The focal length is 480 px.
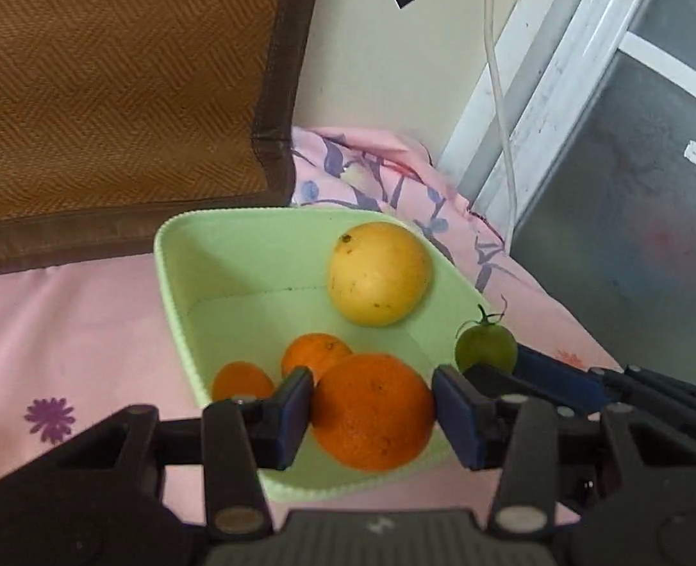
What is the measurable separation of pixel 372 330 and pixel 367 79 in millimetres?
266

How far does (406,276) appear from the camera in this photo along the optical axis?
0.891ft

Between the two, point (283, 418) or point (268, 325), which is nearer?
point (283, 418)

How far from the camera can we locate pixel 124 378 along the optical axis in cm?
21.8

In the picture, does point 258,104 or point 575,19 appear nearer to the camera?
point 258,104

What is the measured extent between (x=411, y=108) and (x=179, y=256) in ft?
1.133

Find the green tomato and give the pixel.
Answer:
(486,348)

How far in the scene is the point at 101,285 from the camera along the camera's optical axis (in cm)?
26.3

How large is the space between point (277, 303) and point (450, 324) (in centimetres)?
10.8

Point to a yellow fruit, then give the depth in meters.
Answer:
(378, 271), 0.268 meters

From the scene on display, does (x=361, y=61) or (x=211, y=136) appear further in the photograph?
(x=361, y=61)

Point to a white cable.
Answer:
[489,16]

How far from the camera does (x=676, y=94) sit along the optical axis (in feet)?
1.171

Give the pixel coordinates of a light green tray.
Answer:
(189,285)

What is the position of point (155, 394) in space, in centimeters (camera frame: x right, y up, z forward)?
(-9.5, -5.5, 21.7)

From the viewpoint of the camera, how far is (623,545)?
49mm

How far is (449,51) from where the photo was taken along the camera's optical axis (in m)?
0.468

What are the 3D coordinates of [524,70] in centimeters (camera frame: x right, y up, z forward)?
(19.8, 24.0, 47.9)

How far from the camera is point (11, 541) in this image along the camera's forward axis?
0.159ft

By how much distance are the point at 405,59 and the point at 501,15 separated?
0.465 feet

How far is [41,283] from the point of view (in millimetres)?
244
